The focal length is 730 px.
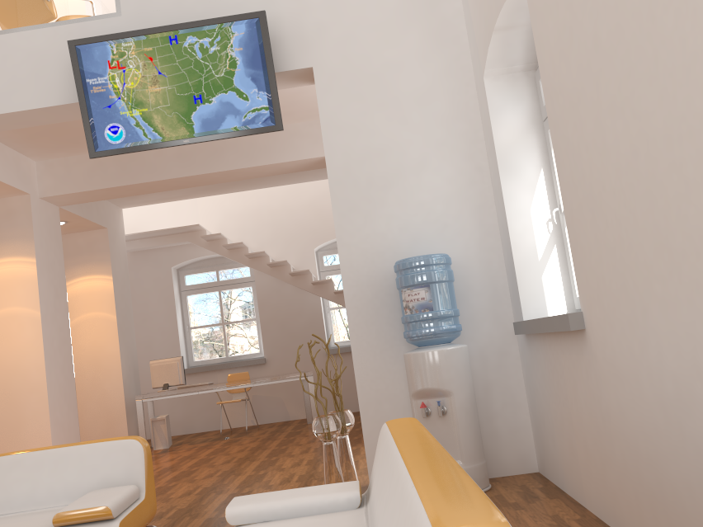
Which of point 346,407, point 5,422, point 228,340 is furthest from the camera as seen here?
point 228,340

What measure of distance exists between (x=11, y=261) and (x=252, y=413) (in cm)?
493

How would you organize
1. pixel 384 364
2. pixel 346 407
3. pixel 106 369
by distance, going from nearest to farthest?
pixel 384 364 < pixel 106 369 < pixel 346 407

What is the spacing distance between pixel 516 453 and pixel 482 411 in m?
0.35

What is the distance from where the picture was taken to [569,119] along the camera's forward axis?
3.16m

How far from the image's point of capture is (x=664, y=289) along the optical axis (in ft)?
7.94

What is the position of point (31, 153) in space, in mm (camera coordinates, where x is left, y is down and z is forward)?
(3301, -1133, 7475)

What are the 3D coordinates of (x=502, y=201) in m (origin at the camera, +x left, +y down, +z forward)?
(-0.99, -0.41, 4.83)

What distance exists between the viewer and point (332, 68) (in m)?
5.22

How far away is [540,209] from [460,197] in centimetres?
58

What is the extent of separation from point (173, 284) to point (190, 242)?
34.9 inches

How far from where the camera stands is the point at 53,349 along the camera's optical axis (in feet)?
24.7

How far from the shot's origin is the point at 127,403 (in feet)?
31.3

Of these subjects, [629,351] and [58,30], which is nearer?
[629,351]

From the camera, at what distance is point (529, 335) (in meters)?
4.57

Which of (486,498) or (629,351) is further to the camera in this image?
(629,351)

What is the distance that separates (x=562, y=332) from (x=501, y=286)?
125 centimetres

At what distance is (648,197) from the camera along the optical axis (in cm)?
244

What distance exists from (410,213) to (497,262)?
68cm

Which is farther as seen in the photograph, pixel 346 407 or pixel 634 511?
pixel 346 407

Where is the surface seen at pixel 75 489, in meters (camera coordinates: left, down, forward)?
(1.44, 1.18, 3.79)

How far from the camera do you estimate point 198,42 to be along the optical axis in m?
5.03

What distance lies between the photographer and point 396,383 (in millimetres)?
4963
